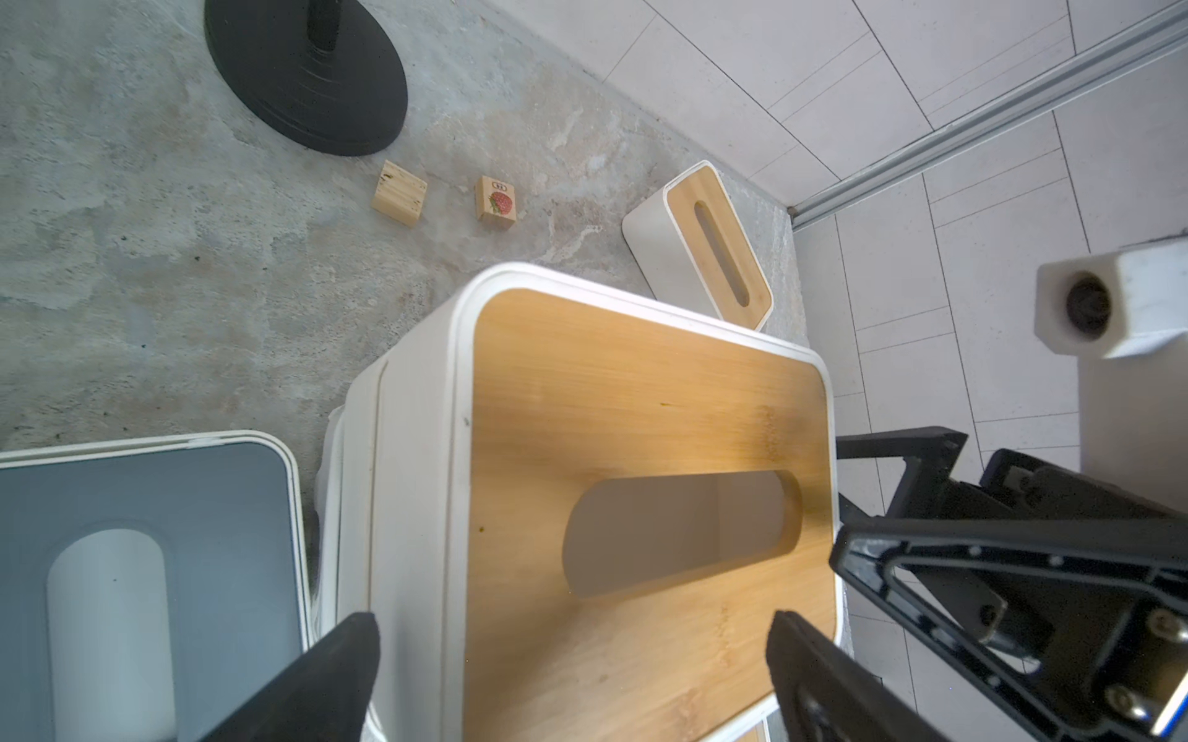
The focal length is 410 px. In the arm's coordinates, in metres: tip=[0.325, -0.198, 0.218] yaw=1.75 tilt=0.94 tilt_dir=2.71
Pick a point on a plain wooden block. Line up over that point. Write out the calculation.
Plain wooden block: at (398, 202)
Spot straight below the gripper: (577, 624)
Error right in the image ~ -0.010 m
Error up in the image ~ 0.212 m
Image right, in the arm's axes = (cos(yaw), sin(yaw)) = (cos(1.75), sin(1.75)) = (-0.178, 0.984)
Image up, in the arm's axes = (-sin(yaw), cos(yaw)) = (-0.984, -0.178)
Move = error right * image right + error up * image up = -0.010 * (-0.178, 0.984) + 0.212 * (-0.984, -0.178) = (-0.207, -0.048) m
Goal = tip + move = (0.325, -0.198) + (-0.207, -0.048) = (0.118, -0.246) m
Length of the move = sqrt((-0.207)**2 + (-0.048)**2) = 0.212 m
Lined up already (within 0.02 m)? 0.212 >= 0.02, so no
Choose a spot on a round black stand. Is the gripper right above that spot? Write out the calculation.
Round black stand: at (307, 60)
Spot straight below the gripper: (577, 624)
Error right in the image ~ -0.072 m
Error up in the image ~ 0.282 m
Image right, in the arm's axes = (cos(yaw), sin(yaw)) = (cos(1.75), sin(1.75)) = (-0.178, 0.984)
Image up, in the arm's axes = (-sin(yaw), cos(yaw)) = (-0.984, -0.178)
Move = error right * image right + error up * image up = -0.072 * (-0.178, 0.984) + 0.282 * (-0.984, -0.178) = (-0.265, -0.121) m
Goal = tip + move = (0.325, -0.198) + (-0.265, -0.121) = (0.060, -0.319) m
Length of the move = sqrt((-0.265)**2 + (-0.121)**2) = 0.291 m
Lined up (within 0.02 m)? 0.291 >= 0.02, so no
